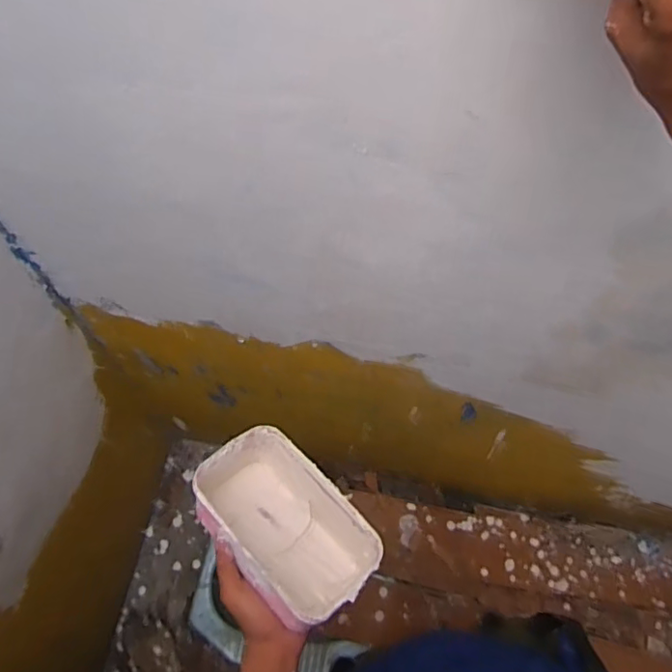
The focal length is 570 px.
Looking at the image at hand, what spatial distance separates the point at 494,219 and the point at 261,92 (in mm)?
280

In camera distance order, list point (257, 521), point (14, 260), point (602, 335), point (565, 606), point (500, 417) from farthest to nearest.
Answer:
point (565, 606), point (500, 417), point (14, 260), point (602, 335), point (257, 521)

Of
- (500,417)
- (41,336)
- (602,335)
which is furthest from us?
(500,417)

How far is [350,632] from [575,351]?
0.977 m

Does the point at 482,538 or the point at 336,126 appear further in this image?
the point at 482,538

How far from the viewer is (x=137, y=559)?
1.471 meters

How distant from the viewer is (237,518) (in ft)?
2.045

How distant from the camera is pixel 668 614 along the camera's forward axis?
4.979 feet

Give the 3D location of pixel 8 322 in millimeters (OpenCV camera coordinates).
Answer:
(-489, -19, 857)

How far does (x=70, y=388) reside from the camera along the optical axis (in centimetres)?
105.4

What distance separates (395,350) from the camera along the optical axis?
0.938 metres

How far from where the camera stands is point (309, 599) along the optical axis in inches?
22.94

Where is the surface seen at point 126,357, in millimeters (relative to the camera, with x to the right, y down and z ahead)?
(-443, 46, 1210)

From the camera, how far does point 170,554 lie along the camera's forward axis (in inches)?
59.84

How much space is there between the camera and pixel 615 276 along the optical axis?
2.201 feet

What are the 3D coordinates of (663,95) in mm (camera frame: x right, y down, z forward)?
(181, -133, 317)

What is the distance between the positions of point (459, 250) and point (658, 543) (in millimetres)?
1318

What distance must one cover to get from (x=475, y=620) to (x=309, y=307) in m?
1.048

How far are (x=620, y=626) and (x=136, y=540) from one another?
1.264 meters

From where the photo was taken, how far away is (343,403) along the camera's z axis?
3.959 feet

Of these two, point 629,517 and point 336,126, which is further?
point 629,517

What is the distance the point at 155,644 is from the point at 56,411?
0.680m

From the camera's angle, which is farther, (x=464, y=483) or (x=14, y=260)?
(x=464, y=483)
